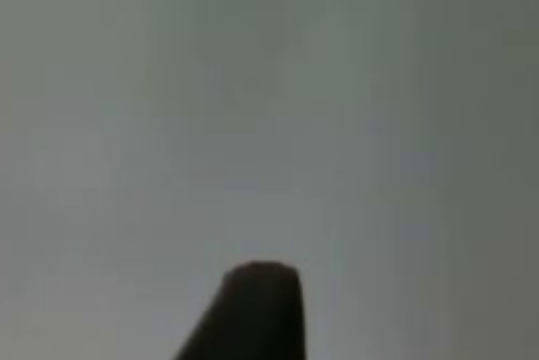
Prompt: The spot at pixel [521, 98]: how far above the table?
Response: Its height is 0.0 cm.

